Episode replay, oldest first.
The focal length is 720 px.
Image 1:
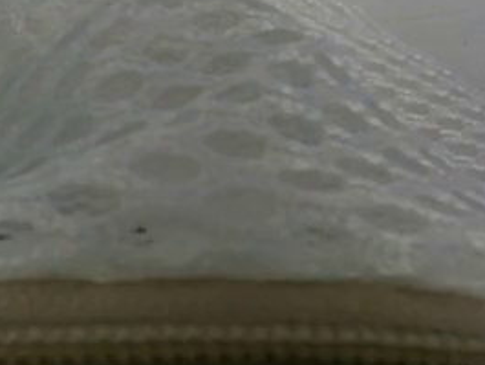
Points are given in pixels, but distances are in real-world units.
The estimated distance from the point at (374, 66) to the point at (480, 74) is 0.030 m.
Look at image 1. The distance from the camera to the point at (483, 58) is 0.198 m.
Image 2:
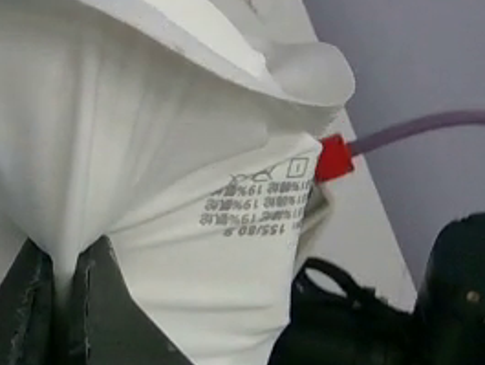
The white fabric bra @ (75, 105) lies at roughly 0.128 m from the camera.
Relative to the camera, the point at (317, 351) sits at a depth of 0.352 m.
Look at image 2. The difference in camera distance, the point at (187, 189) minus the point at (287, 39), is -0.610 m.
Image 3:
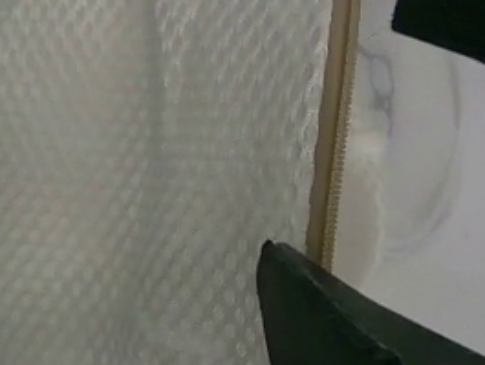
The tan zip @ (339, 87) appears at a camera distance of 0.159 m.
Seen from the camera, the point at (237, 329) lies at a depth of 0.159 m.
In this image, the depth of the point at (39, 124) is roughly 0.176 m.
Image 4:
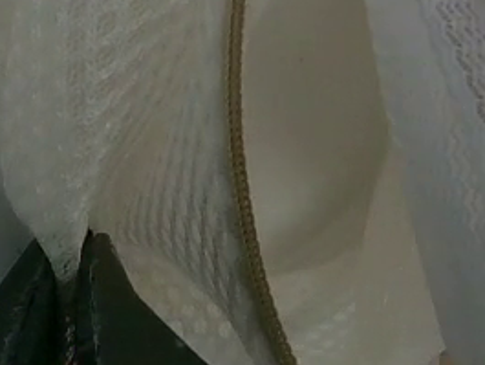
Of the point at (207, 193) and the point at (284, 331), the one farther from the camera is the point at (284, 331).
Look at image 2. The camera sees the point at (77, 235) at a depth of 0.127 m.
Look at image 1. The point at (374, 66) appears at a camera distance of 0.189 m.
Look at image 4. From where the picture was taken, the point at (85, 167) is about 0.142 m away.
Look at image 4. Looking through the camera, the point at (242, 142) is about 0.169 m away.
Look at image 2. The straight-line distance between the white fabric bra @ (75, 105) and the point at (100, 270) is 0.031 m.
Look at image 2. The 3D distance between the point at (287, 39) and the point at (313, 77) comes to 0.608 m.
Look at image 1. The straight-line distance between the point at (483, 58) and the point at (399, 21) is 0.025 m.
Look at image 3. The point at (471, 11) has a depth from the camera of 0.231 m.
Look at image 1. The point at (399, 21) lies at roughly 0.191 m from the camera.
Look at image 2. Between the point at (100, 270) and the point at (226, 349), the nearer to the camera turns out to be the point at (100, 270).
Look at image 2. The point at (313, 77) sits 0.163 m from the camera.
